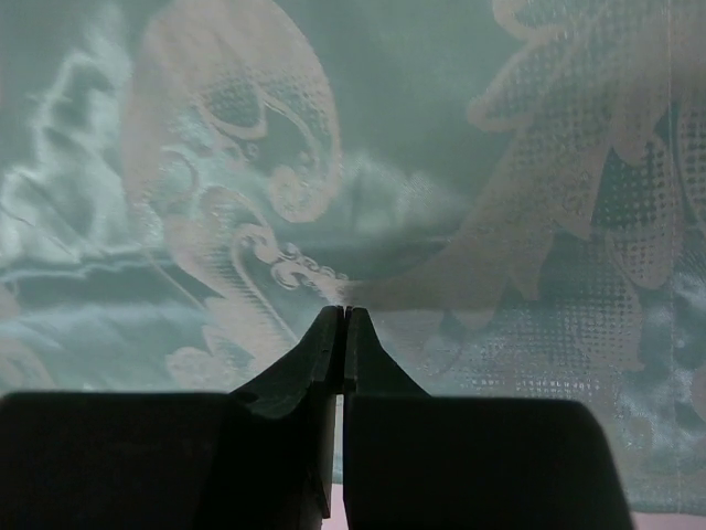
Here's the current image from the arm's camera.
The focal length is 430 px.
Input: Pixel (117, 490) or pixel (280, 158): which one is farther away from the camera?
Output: pixel (280, 158)
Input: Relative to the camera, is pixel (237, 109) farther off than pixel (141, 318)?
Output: nope
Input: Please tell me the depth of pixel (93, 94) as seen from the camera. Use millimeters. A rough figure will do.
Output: 142
